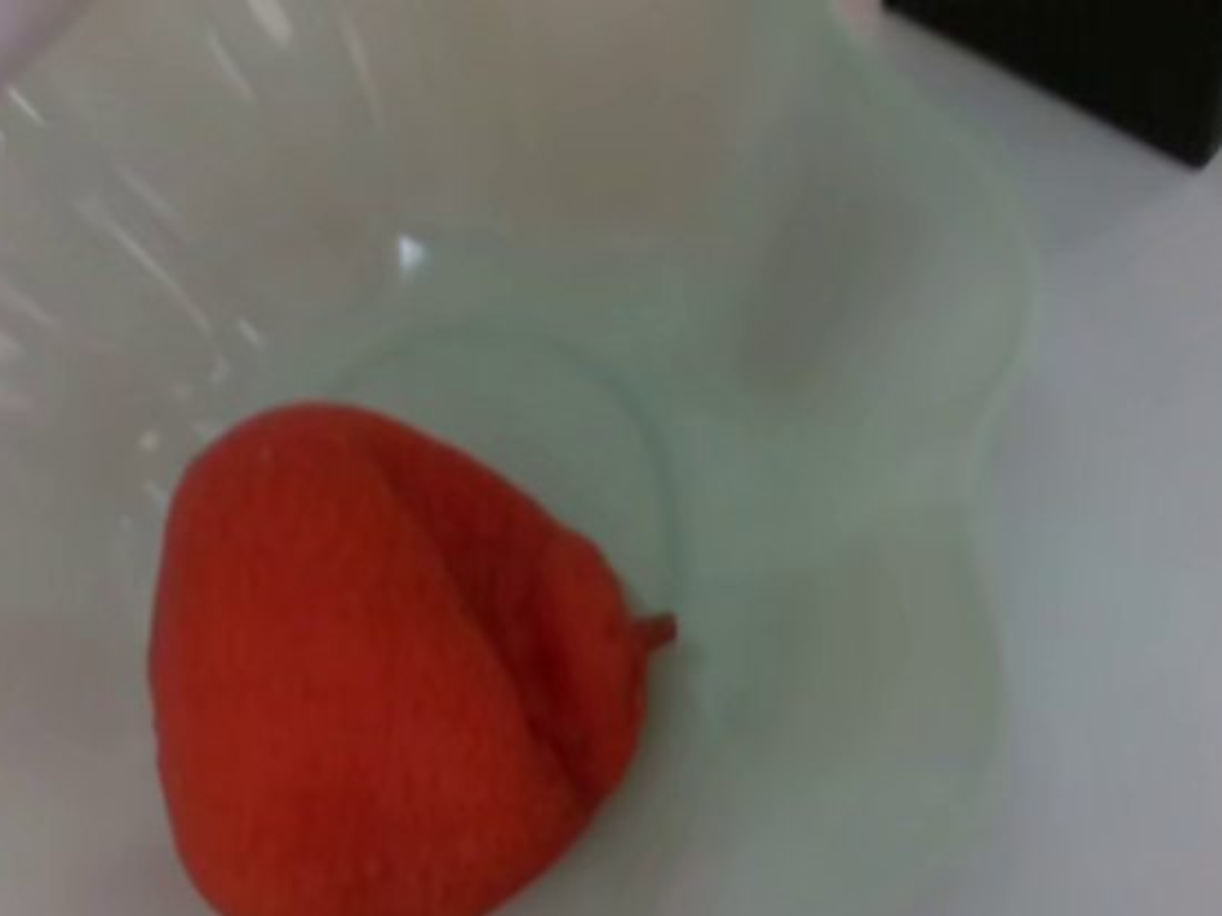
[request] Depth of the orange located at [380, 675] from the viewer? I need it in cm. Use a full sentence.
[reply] The distance from the camera to the orange located at [380, 675] is 18.9 cm.
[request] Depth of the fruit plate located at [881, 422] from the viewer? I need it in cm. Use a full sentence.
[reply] The distance from the camera to the fruit plate located at [881, 422] is 21.1 cm.
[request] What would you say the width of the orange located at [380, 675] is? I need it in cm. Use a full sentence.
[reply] Edge to edge, the orange located at [380, 675] spans 7.5 cm.
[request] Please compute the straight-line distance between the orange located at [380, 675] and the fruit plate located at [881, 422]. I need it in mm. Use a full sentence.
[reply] A straight line from the orange located at [380, 675] to the fruit plate located at [881, 422] would be 86 mm long.
